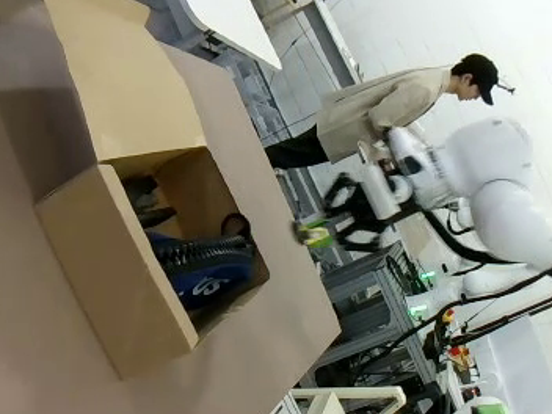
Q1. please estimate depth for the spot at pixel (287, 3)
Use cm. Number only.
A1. 400.6

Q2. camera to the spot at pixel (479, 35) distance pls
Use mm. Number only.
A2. 4033

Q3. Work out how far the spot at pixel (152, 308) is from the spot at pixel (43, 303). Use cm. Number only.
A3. 9.6

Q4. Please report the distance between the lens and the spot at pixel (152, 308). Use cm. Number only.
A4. 47.7

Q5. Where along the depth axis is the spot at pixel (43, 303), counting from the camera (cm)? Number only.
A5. 45.5

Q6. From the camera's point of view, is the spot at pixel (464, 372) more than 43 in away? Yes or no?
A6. Yes

